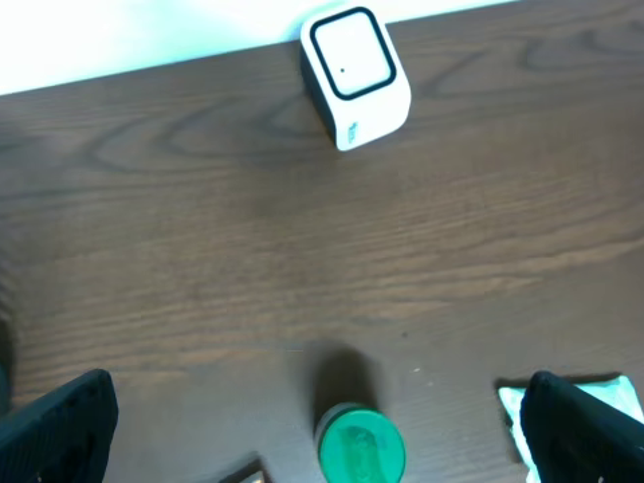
> Check whether the white barcode scanner sits less than 20cm away from the jaw tips.
Nope.
